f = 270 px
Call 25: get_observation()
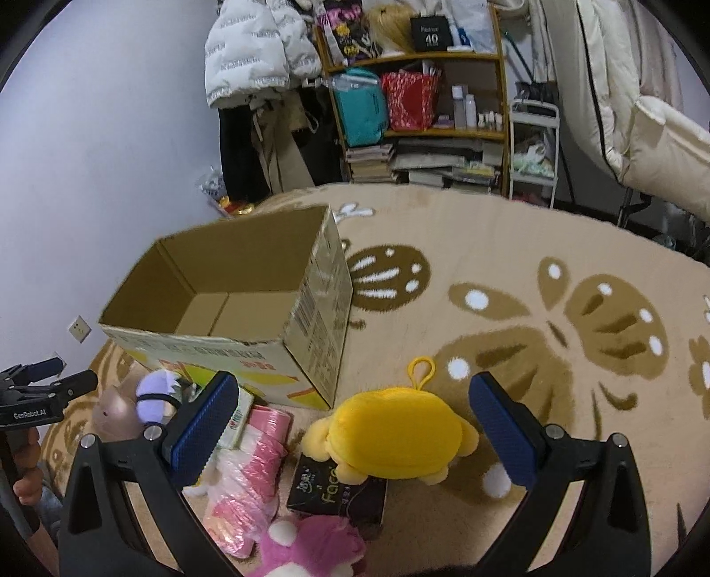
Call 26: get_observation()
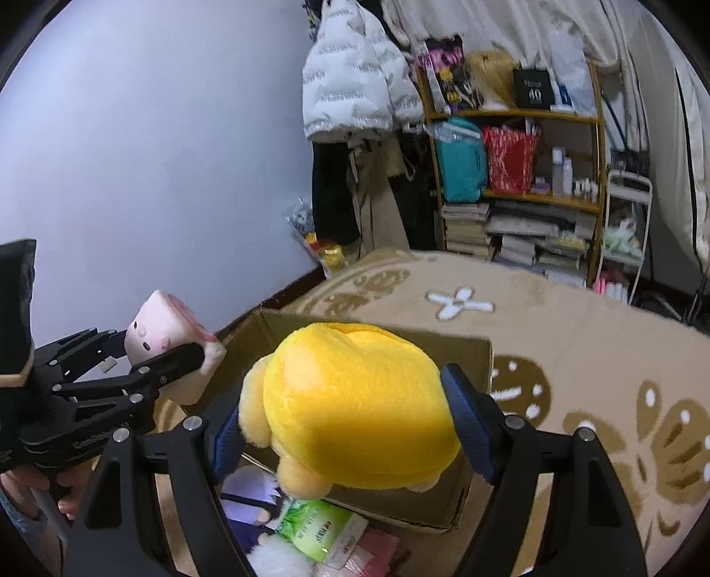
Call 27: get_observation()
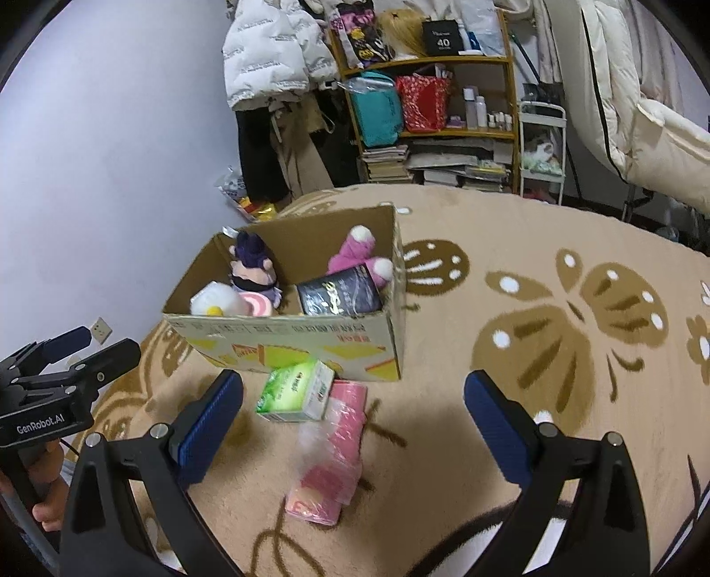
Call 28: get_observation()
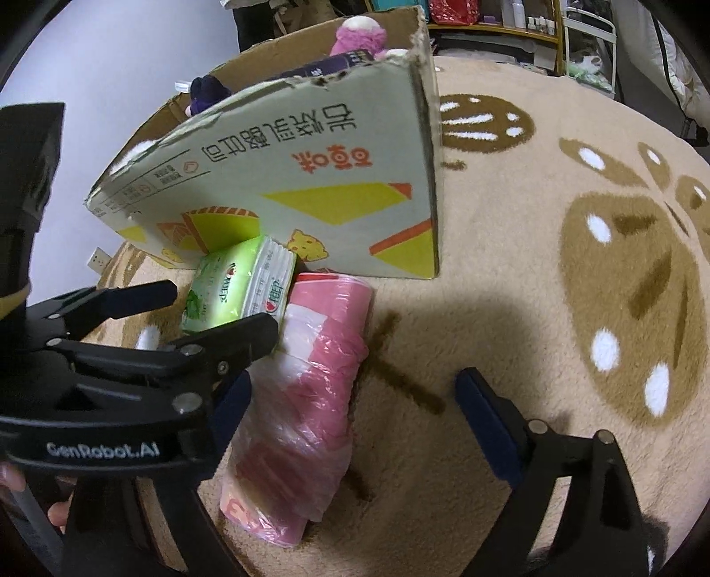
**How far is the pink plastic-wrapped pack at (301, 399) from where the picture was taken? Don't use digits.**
ten centimetres

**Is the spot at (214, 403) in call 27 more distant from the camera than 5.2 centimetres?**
yes

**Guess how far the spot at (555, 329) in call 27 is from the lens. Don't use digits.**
twenty-four centimetres

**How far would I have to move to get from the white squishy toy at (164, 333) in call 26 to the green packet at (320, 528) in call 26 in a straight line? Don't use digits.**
eighteen centimetres

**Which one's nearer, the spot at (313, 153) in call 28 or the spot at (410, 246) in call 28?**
the spot at (313, 153) in call 28

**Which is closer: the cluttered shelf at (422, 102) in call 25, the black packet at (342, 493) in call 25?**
the black packet

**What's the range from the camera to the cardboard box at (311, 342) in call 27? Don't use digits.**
twenty-two centimetres

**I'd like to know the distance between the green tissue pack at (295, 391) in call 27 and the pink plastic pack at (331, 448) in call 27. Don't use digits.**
six centimetres

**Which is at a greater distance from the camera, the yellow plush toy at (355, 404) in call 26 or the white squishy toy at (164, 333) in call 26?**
the white squishy toy

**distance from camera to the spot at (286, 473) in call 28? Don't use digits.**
nine centimetres

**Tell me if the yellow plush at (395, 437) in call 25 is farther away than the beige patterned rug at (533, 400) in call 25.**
no

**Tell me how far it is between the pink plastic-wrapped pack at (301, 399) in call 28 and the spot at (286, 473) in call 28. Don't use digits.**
three centimetres

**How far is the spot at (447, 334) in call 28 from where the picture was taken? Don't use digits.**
twelve centimetres

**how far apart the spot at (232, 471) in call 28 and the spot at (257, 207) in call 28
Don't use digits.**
twelve centimetres

